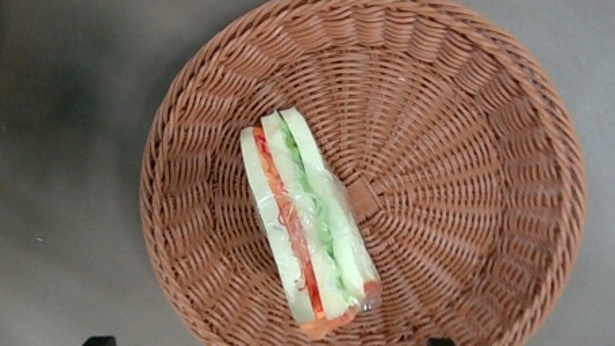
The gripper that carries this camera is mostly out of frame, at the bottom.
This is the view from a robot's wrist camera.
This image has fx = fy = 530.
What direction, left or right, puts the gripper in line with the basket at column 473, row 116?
right
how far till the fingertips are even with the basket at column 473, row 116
216mm
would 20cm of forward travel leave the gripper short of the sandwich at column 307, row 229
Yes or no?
no
